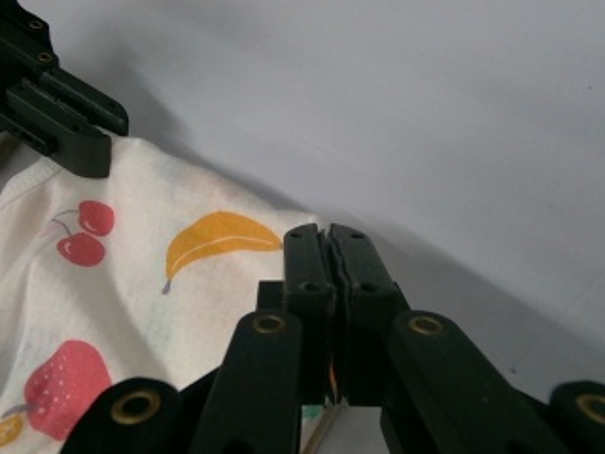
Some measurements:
Q: From the camera, how far is the surface at (106, 301)? Answer in a sentence.
A: It's about 12.6 cm away.
Q: Is the surface at (159, 229) out past 20 cm from the camera?
A: no
Q: Is the surface at (452, 273) nearer the camera than the surface at (110, 167), or is it the reverse? Tell me briefly.
A: The surface at (452, 273).
Q: what is distance of the surface at (505, 209) to the camera
Tell me briefly.
A: 11.2 cm from the camera.
Q: What's the straight distance from the surface at (452, 273) over to the surface at (159, 229)? Tell me briefly.
A: About 9.0 cm apart.
